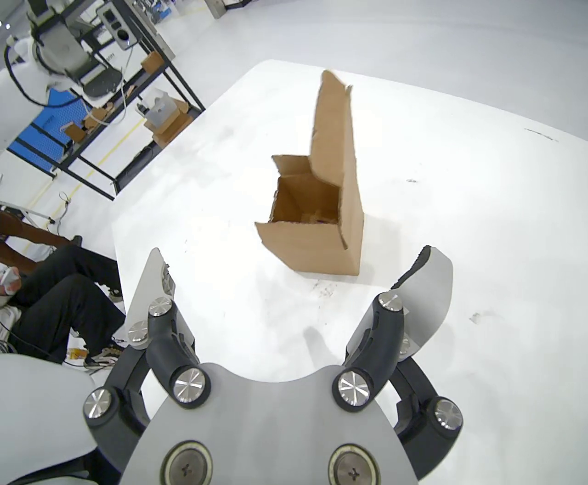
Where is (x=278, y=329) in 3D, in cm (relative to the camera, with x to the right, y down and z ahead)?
(-0.1, 10.3, 25.3)

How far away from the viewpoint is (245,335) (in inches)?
10.50

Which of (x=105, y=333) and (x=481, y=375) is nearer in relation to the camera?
(x=481, y=375)

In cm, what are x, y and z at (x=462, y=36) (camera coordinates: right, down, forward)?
(115.1, -126.6, 117.4)

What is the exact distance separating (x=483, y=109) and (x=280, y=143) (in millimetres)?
300

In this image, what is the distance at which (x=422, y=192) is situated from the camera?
0.815 ft

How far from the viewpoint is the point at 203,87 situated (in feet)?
7.67

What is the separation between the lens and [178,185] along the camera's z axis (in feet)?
1.61

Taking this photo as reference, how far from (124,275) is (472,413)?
533 mm

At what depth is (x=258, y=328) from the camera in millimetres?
264

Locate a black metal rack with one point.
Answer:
(183, 86)

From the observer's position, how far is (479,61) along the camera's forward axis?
3.428 feet

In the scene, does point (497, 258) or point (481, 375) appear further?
point (497, 258)

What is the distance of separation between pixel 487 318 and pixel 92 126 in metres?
1.77

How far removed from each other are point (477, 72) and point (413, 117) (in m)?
1.34

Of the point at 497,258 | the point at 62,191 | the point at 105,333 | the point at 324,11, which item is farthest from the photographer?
the point at 62,191

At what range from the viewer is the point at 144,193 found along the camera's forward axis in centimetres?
54.9

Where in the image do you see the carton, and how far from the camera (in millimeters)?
(311, 244), 192 millimeters

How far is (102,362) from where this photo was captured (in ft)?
3.02
